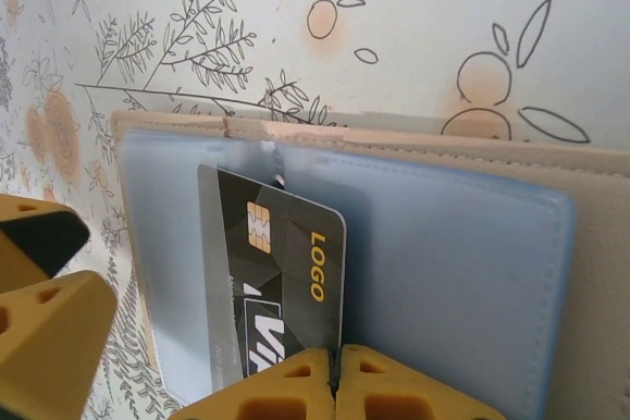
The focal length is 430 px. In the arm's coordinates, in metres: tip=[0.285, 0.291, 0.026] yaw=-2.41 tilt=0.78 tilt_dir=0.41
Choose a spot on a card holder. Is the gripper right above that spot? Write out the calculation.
Card holder: pixel (615, 281)
Going straight down, the gripper lands at: (368, 349)
Gap right in the picture: about 0.046 m
Gap up in the picture: about 0.030 m
Picture right, in the arm's axes = (cos(yaw), sin(yaw)) = (cos(-2.41), sin(-2.41)) = (-0.744, -0.668)
Picture up, in the arm's axes = (-sin(yaw), cos(yaw)) = (0.668, -0.744)
Move = gap right * picture right + gap up * picture up = 0.046 * (-0.744, -0.668) + 0.030 * (0.668, -0.744) = (-0.014, -0.053) m
New position = tip + move = (0.285, 0.291) + (-0.014, -0.053) = (0.271, 0.238) m
Length of the move = sqrt((-0.014)^2 + (-0.053)^2) = 0.055 m
Lined up (within 0.02 m)? 0.055 >= 0.02, so no
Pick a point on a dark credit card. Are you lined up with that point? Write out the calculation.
Dark credit card: pixel (272, 270)
Going straight down, the gripper lands at: (368, 349)
Gap right in the picture: about -0.017 m
Gap up in the picture: about 0.020 m
Picture right, in the arm's axes = (cos(yaw), sin(yaw)) = (cos(-2.41), sin(-2.41)) = (-0.744, -0.668)
Picture up, in the arm's axes = (-sin(yaw), cos(yaw)) = (0.668, -0.744)
Move = gap right * picture right + gap up * picture up = -0.017 * (-0.744, -0.668) + 0.020 * (0.668, -0.744) = (0.026, -0.004) m
New position = tip + move = (0.285, 0.291) + (0.026, -0.004) = (0.311, 0.287) m
Length of the move = sqrt(0.026^2 + (-0.004)^2) = 0.026 m
Lined up (within 0.02 m)? 0.026 >= 0.02, so no
